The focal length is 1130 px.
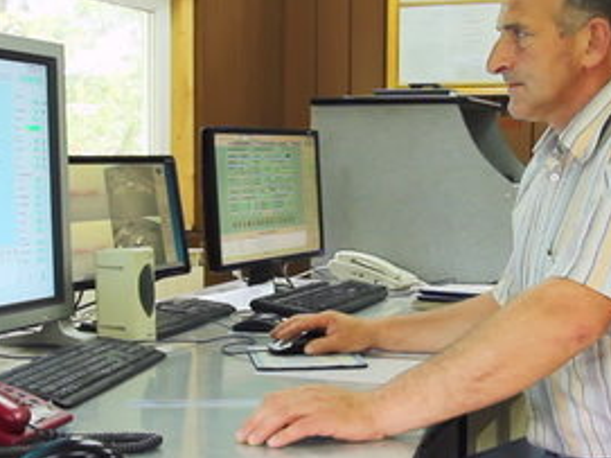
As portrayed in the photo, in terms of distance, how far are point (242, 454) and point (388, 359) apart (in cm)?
64

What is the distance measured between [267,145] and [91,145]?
36.8 inches

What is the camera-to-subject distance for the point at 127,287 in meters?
1.92

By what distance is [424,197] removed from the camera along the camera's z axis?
3.01 m

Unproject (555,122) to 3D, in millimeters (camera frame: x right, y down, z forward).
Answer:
(400, -169, 1818)

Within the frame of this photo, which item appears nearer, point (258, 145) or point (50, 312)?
point (50, 312)

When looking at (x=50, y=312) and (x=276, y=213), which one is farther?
(x=276, y=213)

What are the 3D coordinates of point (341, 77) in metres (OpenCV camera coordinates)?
(0.14, -0.58, 4.43)

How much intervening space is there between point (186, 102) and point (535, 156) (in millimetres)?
1985

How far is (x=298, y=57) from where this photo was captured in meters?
4.48

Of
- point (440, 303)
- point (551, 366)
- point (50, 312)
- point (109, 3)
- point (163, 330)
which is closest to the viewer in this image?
point (551, 366)

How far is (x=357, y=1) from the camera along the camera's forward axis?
4.40 m

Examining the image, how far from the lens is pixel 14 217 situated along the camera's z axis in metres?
1.61

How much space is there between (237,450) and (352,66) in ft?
10.9

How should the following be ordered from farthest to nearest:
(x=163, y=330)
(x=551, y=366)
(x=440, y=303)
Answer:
1. (x=440, y=303)
2. (x=163, y=330)
3. (x=551, y=366)

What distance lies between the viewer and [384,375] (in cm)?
165

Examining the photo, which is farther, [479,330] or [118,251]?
[118,251]

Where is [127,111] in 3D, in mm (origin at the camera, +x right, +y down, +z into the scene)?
(-562, -368, 3627)

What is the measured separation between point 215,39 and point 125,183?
1791mm

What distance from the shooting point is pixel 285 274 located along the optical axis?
117 inches

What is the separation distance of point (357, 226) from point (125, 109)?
3.13 feet

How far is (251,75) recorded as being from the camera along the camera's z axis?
424 centimetres

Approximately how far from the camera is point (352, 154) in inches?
121
